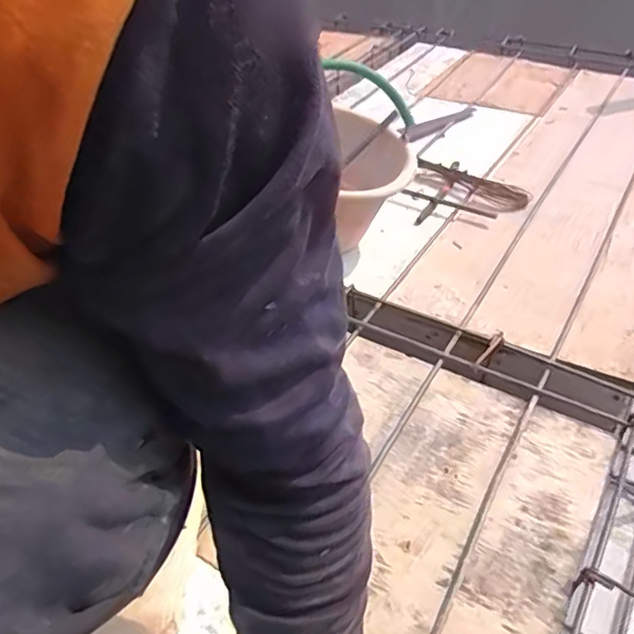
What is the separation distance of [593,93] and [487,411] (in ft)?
3.72

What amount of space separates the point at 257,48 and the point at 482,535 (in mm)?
542

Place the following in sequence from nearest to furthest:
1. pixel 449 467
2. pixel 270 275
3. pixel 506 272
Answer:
1. pixel 270 275
2. pixel 449 467
3. pixel 506 272

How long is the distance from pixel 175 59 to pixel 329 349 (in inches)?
5.87

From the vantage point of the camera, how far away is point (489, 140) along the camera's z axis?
130.1cm

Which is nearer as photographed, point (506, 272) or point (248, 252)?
point (248, 252)

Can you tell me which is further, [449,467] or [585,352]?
[585,352]

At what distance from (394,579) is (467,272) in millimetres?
506

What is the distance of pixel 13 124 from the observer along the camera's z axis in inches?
4.84

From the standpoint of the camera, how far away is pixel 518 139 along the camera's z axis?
1278mm

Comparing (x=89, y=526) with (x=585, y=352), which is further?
(x=585, y=352)

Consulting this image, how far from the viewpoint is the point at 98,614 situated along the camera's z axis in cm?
21.1

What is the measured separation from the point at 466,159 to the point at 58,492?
1214mm

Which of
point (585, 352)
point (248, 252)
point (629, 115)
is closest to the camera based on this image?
point (248, 252)

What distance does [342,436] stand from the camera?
28.1 cm

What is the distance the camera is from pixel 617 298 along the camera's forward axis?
817mm

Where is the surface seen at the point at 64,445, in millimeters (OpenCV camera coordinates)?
(-85, 43, 189)

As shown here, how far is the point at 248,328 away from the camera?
0.21m

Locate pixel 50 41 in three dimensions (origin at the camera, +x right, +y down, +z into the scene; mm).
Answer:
(-54, -56, 114)

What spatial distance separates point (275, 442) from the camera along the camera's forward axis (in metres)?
0.25

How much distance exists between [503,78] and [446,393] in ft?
3.91

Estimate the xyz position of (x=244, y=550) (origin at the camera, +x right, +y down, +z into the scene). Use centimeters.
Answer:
(-3.9, 12.7, 30.6)

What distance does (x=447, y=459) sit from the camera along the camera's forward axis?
2.089ft
